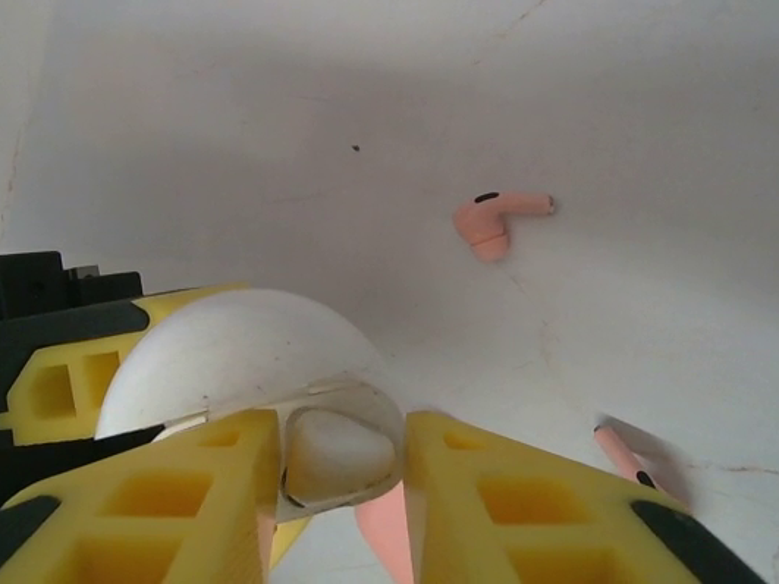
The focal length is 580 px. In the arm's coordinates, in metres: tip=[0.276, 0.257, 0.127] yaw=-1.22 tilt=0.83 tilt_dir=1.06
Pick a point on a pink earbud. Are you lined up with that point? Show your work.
Pink earbud: pixel (498, 225)
Spot straight below the gripper: (341, 438)
Offset right in the image ~ -0.010 m (measured parallel to the ground, though from here the point appears right of the landing spot)
Offset up in the image ~ 0.049 m
Image right, in the arm's axes = (cos(yaw), sin(yaw)) = (cos(-1.22), sin(-1.22)) = (0.344, -0.939)
Image up, in the arm's axes = (-sin(yaw), cos(yaw)) = (0.939, 0.344)
Move = offset right * image right + offset up * image up = -0.010 * (0.344, -0.939) + 0.049 * (0.939, 0.344) = (0.043, 0.026) m
Goal = tip + move = (0.276, 0.257) + (0.043, 0.026) = (0.319, 0.283) m
Distance to move = sqrt(0.043**2 + 0.026**2) = 0.050 m
Lined up (within 0.02 m)? 0.050 >= 0.02, so no
